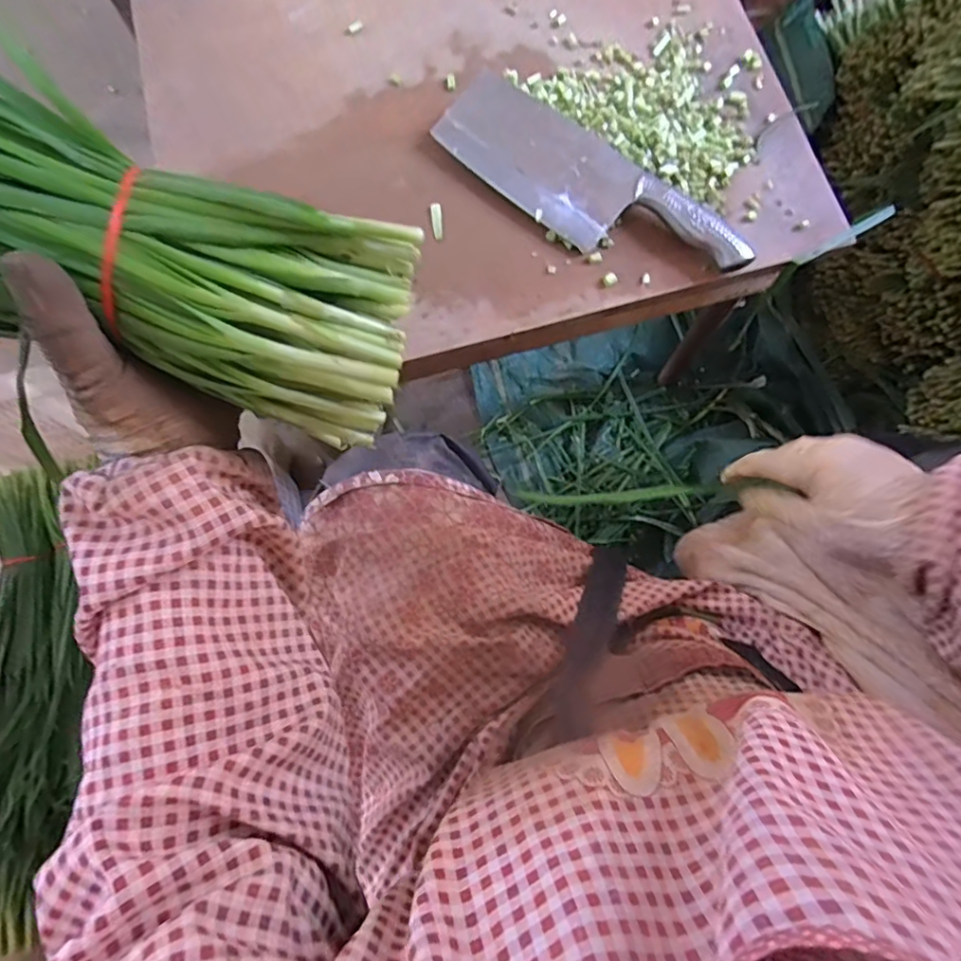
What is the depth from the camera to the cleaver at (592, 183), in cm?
49.0
